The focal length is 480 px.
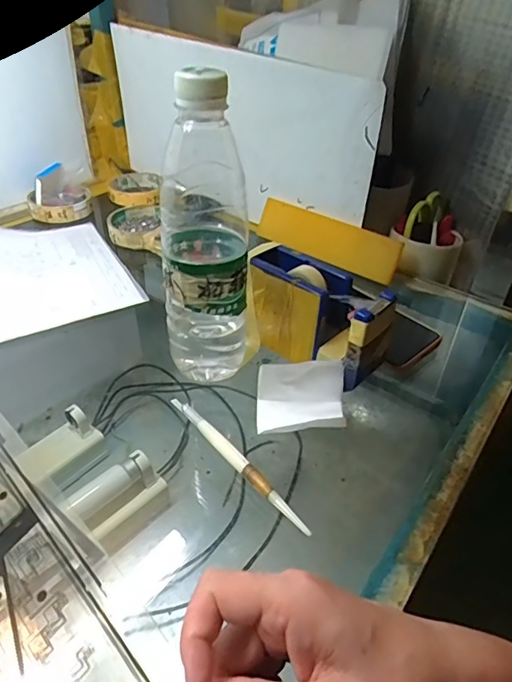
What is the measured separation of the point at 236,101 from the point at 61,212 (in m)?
0.272

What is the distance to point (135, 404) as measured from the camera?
59.5 centimetres

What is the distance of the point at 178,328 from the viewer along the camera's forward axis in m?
0.384

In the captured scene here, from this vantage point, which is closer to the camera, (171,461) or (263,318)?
(263,318)

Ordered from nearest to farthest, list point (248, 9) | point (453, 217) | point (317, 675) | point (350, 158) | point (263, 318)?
point (317, 675)
point (263, 318)
point (350, 158)
point (453, 217)
point (248, 9)

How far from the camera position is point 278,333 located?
0.418 metres

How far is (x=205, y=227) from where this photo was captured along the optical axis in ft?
1.206

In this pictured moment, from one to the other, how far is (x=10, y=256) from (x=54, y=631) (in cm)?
43.9

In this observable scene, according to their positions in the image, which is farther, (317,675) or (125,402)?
(125,402)

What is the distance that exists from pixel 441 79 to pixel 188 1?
467 mm

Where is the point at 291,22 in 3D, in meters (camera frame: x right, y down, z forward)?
(0.044, -0.394, 0.588)

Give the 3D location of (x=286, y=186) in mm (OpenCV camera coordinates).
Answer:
(38, -195, 602)

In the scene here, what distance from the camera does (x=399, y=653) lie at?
20.0cm

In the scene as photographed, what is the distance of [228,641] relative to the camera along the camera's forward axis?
211 millimetres

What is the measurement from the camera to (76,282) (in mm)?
523

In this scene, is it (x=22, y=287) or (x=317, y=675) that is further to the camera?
(x=22, y=287)

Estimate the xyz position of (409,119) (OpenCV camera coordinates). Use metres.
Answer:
(0.196, -0.284, 0.609)

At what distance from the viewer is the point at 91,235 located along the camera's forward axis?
618 millimetres

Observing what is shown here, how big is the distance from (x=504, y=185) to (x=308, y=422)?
14.96 inches

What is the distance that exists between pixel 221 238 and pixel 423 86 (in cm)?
37.6

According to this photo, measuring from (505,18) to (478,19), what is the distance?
30 millimetres

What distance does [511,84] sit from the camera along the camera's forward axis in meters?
0.497

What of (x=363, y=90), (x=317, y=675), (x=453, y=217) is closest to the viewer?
(x=317, y=675)
